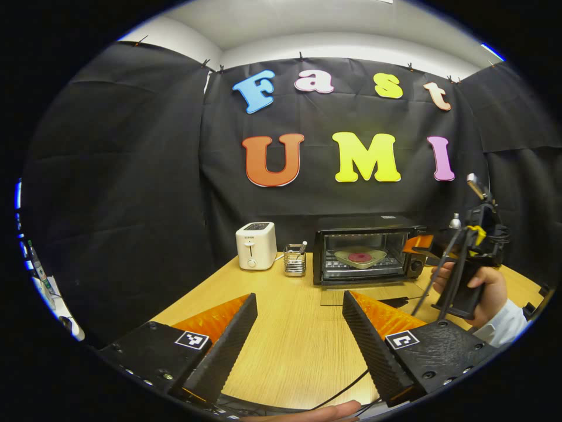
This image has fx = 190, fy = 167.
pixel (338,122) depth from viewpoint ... 81.8 centimeters.
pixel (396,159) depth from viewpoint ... 76.3 centimeters.
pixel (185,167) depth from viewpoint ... 78.6 centimeters.
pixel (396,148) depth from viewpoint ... 75.8 centimeters.
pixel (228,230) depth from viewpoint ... 95.5 centimeters.
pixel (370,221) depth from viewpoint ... 52.6 centimeters.
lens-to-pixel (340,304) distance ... 38.4 centimeters.
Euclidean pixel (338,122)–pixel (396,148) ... 33.2 centimeters.
